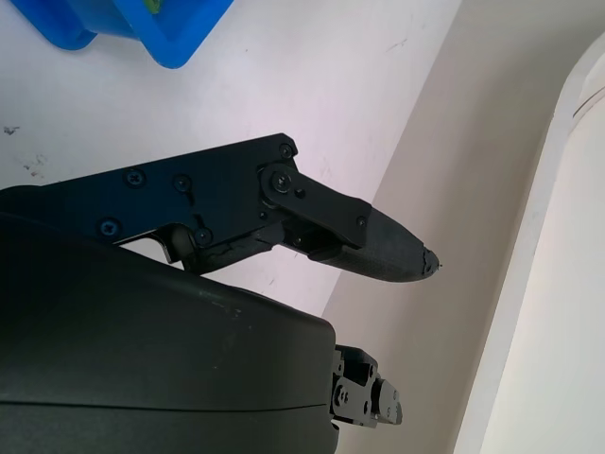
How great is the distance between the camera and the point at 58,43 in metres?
0.175

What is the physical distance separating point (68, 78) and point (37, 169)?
4.8 centimetres

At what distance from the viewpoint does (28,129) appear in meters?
0.178

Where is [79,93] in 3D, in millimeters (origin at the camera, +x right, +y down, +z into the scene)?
(-119, -70, 190)

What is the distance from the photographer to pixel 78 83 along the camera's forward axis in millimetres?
188

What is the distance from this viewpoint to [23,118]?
17.5 cm

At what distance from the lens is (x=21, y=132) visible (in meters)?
0.176

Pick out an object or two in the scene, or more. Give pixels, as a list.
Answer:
- tray [142,28]

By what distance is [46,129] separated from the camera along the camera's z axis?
0.183 metres

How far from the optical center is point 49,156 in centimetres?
18.7

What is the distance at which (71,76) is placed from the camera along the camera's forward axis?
18.5 cm

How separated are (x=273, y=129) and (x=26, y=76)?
0.165 metres

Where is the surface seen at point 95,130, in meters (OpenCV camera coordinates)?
(-0.117, -0.053, 0.201)
